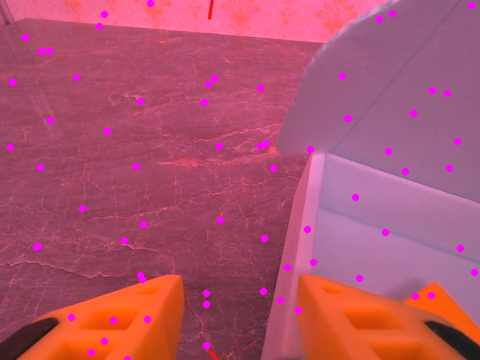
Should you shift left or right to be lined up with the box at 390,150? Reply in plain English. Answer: Pretty sure it's right.
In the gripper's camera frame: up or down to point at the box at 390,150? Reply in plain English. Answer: Go up to aim at the box at 390,150.
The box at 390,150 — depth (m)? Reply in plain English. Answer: 0.137 m from the camera.
